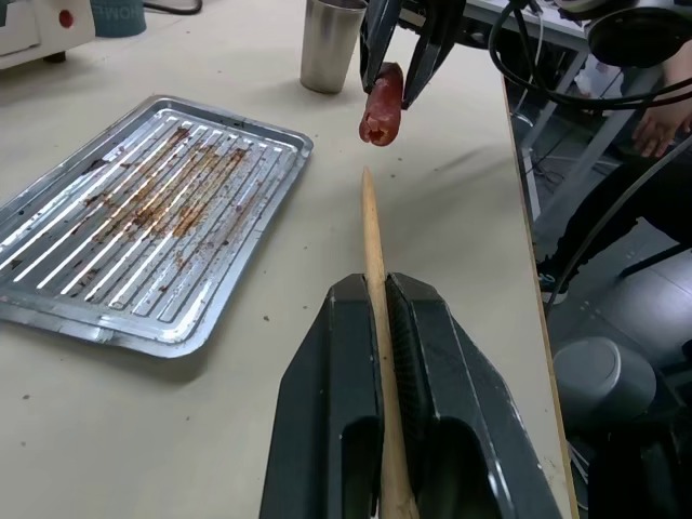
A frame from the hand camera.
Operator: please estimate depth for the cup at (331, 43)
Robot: 16.2 inches
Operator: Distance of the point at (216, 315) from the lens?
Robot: 8.1 inches
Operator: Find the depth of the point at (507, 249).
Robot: 12.3 inches
